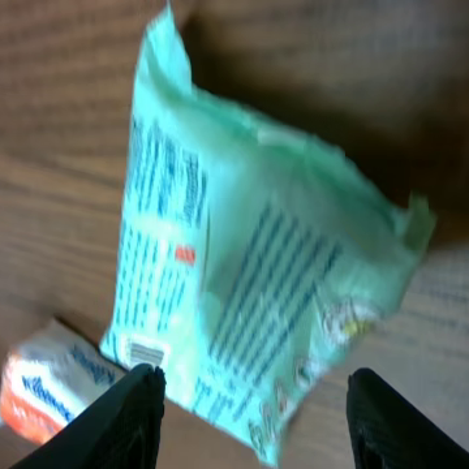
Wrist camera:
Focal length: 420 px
[request] What's the horizontal offset of the green wipes pack from the tool tip in this view?
[reply] 0.3 centimetres to the right.
[request] I need the approach-axis distance from the fingertips to the green wipes pack.
[reply] 1.3 centimetres.
